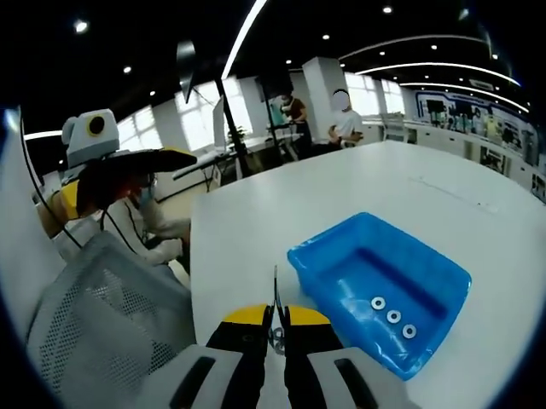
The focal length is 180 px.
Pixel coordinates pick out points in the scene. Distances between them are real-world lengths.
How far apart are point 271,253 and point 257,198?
240 millimetres

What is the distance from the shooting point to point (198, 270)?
273 millimetres

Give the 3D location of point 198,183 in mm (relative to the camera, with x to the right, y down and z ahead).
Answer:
(-1945, -894, 4184)

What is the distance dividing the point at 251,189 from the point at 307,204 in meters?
0.236

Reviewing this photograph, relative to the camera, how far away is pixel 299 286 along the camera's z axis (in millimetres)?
208

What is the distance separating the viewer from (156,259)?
2.101 feet

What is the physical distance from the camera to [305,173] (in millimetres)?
579

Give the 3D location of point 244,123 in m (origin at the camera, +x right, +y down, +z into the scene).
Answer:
(-0.784, -2.389, 4.024)

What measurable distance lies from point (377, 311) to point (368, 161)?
0.578m

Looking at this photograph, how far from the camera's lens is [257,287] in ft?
0.724

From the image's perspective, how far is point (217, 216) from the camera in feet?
1.442

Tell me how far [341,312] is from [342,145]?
6.710ft

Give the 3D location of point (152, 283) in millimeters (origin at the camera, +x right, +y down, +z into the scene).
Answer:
(-162, 85, 186)

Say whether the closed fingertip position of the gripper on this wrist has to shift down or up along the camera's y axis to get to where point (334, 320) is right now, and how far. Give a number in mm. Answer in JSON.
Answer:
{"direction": "down", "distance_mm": 33}

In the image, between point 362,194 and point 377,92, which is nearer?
point 362,194

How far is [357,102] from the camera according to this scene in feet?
13.522

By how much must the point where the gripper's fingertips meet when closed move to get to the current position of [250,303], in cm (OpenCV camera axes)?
(-3.5, 4.1, 7.4)

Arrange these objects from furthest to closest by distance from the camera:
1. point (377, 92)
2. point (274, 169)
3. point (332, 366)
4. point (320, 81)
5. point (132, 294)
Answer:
point (377, 92) → point (320, 81) → point (274, 169) → point (132, 294) → point (332, 366)

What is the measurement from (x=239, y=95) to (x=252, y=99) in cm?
37.1

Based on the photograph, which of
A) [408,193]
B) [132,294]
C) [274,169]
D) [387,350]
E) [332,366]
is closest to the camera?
[332,366]

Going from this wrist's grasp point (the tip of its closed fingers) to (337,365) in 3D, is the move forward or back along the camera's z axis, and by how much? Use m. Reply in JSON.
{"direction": "back", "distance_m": 0.079}

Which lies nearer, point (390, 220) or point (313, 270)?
point (313, 270)

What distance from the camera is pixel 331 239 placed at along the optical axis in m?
0.206

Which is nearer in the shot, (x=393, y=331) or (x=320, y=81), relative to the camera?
(x=393, y=331)

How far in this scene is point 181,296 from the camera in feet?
0.700

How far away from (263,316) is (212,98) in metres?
4.771

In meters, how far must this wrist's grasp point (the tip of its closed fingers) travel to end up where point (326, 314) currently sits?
0.069
